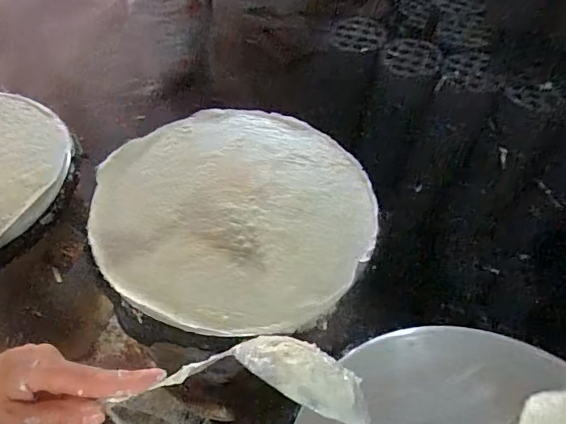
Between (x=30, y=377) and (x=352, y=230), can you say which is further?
(x=352, y=230)

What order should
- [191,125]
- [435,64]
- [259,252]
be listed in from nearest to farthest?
[259,252], [191,125], [435,64]

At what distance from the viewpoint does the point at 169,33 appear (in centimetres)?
219.0

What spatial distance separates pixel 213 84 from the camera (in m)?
2.340

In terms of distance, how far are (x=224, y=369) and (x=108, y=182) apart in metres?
0.314

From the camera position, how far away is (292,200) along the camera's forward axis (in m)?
0.661

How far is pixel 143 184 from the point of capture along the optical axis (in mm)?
666

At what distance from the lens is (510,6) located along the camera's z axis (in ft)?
2.943

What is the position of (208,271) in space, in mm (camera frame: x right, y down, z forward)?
(-96, 75, 584)

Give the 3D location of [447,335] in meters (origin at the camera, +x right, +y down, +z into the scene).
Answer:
(0.180, 0.142, 0.558)

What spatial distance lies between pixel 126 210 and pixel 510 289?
2.409 feet

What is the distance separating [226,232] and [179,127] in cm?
22.5

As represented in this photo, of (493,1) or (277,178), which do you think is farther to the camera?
(493,1)

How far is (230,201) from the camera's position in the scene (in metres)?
0.650

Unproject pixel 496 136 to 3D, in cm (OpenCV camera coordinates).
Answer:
(35.7, -12.3, 91.1)

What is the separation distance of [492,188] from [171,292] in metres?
0.658

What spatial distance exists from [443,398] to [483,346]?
3.22 inches

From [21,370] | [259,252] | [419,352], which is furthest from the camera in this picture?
[259,252]

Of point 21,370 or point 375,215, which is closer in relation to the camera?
point 21,370

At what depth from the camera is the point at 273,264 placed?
594mm

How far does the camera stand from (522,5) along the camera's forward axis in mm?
884

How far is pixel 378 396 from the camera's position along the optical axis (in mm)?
497

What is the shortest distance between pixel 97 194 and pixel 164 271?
0.164 metres
